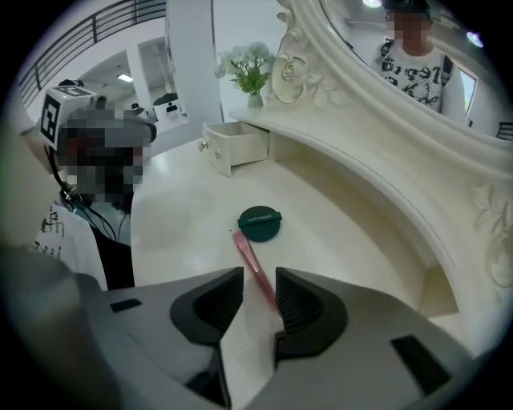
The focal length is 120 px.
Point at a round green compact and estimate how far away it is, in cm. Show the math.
Location: (260, 225)
Edges: (238, 224), (280, 224)
Size in pixels = 280 - 238 = 42 px
Actual size: about 5.4 cm
Distance from the camera = focal length * actual size / size in pixels = 120 * 5.4 / 42 = 15.4 cm
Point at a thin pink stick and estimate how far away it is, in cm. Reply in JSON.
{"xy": [249, 255], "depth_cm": 13.4}
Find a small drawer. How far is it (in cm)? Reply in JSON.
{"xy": [236, 146], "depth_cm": 20.7}
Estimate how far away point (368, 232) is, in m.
0.146
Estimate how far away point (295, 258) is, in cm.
13.3
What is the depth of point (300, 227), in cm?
15.8
